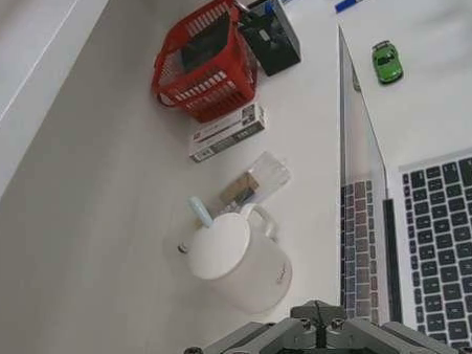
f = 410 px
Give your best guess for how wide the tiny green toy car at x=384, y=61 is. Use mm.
38 mm

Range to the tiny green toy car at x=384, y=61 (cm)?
63 cm

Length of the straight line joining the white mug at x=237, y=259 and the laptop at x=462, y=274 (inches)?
9 in

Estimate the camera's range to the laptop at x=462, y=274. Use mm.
391 mm

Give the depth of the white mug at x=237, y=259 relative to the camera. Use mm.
425 mm

